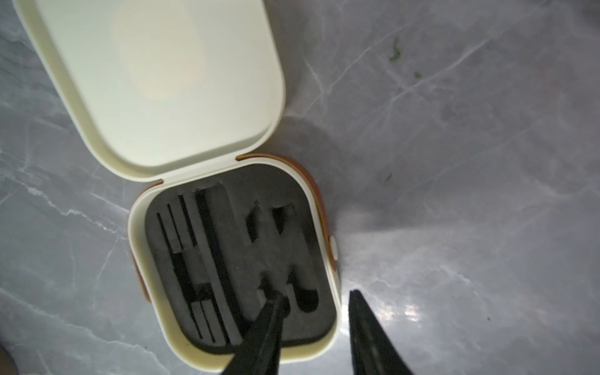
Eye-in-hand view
camera to the open cream case at 156,81 distance pls
(Unit: mm)
Answer:
about 106 millimeters
From where this photo was taken, how far away is the spot at pixel 501,210 in mm?
Answer:
about 111 millimeters
In the actual world, the spot at pixel 475,232 is how far from the open cream case at 156,81 in mm?
Answer:
about 183 millimeters
Report the depth value at the spot at pixel 204,119. (Unit: mm)
Answer:
about 110 millimeters
Estimate how far from the lens the spot at pixel 102,257 is. (Unit: mm)
Answer:
about 143 millimeters
Distance of the spot at pixel 532,92 from camera < 200 millimeters? Write 1 for yes and 0 for no.
Answer:
1
